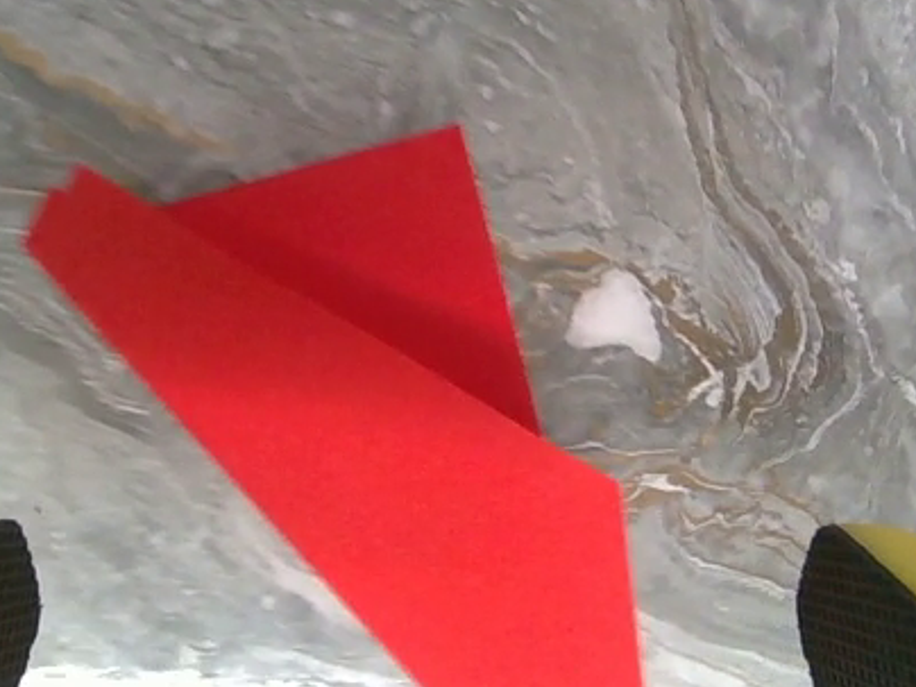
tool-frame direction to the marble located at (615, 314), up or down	Down.
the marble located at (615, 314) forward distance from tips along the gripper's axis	9.3 centimeters.
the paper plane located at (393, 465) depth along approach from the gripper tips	6.4 centimeters.
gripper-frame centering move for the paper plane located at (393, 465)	0.4 centimeters to the left, then 3.9 centimeters down.
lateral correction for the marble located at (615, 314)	4.2 centimeters to the right.
